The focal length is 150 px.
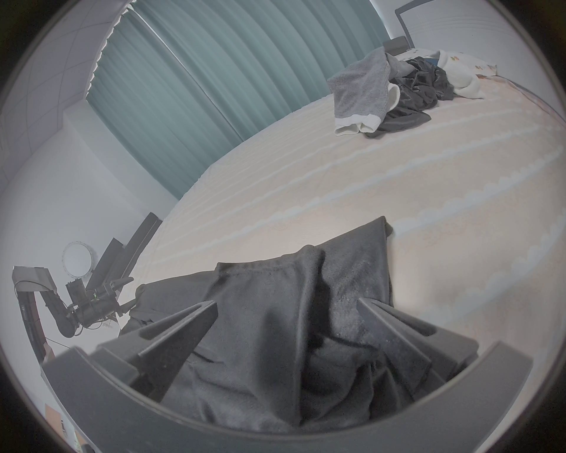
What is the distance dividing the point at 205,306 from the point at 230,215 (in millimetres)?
253

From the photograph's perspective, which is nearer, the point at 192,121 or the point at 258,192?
the point at 258,192

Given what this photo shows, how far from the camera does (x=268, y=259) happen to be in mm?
176

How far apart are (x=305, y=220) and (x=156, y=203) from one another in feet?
8.740

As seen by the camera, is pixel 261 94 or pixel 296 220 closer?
pixel 296 220

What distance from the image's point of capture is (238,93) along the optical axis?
3.642ft

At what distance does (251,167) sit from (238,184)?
9.3 cm

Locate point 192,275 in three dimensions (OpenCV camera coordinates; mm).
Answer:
(-153, 83, 231)

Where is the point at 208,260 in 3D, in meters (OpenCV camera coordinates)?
(-0.130, 0.059, 0.248)

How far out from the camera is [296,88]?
105.6cm

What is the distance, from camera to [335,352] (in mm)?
72

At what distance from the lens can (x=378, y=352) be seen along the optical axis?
6.3cm

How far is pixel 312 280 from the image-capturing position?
4.11 inches

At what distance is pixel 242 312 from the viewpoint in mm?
125

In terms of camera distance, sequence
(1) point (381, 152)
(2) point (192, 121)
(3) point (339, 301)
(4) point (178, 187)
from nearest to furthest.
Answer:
1. (3) point (339, 301)
2. (1) point (381, 152)
3. (2) point (192, 121)
4. (4) point (178, 187)

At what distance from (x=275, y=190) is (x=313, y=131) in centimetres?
26.6

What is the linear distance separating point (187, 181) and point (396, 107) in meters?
2.432

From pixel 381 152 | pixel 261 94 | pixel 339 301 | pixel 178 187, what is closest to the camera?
pixel 339 301

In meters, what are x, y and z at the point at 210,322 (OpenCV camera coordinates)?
(-0.044, 0.059, 0.079)

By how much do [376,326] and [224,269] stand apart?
0.498 feet

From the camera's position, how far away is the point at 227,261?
21.5 centimetres

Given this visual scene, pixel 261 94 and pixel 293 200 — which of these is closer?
pixel 293 200

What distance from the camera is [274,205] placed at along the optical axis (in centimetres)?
24.2
